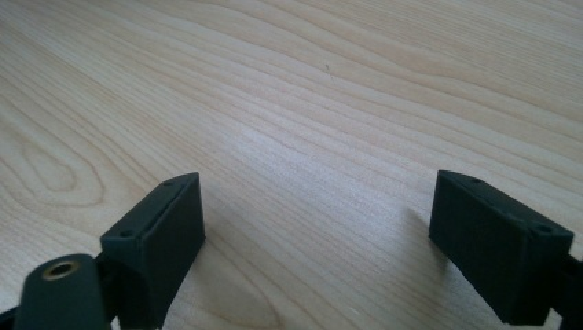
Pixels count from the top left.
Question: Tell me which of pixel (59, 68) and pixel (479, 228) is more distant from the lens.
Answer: It's pixel (59, 68).

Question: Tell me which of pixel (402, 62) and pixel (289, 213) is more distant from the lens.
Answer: It's pixel (402, 62).

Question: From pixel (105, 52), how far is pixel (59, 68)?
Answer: 21 millimetres

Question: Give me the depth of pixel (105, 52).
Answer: About 147 millimetres from the camera.

